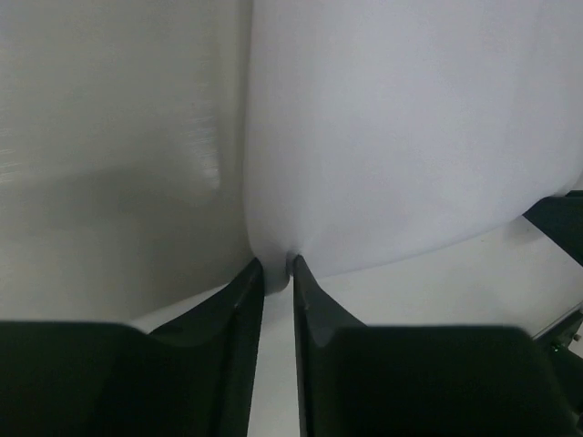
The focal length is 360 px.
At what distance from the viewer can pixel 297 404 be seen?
0.214m

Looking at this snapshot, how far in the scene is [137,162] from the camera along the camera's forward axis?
0.350 ft

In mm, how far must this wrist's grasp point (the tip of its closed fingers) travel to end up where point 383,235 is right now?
63

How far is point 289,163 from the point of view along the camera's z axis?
0.134 meters

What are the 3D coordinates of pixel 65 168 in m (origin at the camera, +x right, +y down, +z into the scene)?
(-0.062, -0.015, 0.097)

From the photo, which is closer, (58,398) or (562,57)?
(58,398)

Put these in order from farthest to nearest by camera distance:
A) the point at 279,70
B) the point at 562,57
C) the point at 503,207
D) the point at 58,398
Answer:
the point at 503,207 → the point at 562,57 → the point at 279,70 → the point at 58,398

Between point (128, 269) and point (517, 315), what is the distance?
0.393 meters

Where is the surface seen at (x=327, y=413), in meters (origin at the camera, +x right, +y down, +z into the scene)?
(0.004, 0.023, 0.043)

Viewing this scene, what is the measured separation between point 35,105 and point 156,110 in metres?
0.029

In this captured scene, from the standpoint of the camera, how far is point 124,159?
0.104 metres

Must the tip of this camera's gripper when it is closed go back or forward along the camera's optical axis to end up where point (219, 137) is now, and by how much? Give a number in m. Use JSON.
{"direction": "back", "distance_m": 0.033}

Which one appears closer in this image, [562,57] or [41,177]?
[41,177]

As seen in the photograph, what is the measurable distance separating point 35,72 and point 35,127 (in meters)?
0.013

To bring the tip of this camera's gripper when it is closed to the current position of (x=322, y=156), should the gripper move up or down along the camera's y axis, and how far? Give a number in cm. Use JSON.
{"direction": "up", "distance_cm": 4.3}

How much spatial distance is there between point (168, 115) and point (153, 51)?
0.017 metres

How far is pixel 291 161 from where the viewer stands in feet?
0.442

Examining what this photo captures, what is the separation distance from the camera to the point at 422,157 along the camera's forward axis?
174 millimetres

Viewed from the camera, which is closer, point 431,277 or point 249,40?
point 249,40

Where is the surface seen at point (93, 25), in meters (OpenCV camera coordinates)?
(-0.049, -0.048, 0.087)

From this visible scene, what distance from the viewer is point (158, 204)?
0.116m

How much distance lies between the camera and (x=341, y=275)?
18.1cm

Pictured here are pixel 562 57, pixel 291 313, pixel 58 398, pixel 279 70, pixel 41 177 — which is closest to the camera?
pixel 58 398

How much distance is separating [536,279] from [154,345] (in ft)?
1.338

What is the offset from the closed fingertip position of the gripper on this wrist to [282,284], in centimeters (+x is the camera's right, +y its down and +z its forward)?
(0.2, 1.2, 1.2)

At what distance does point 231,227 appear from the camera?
134 millimetres

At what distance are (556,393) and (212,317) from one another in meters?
0.068
